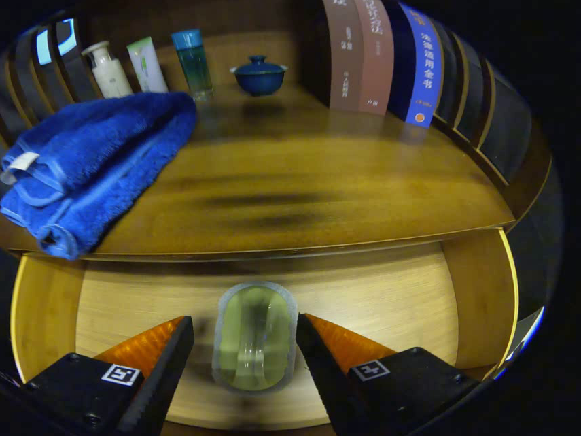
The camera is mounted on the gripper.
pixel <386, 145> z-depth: 18.6 cm
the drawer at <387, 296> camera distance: 21.2 cm
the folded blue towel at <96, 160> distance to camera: 9.4 cm
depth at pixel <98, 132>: 9.5 cm
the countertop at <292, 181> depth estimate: 14.5 cm
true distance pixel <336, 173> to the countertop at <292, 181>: 3.4 cm
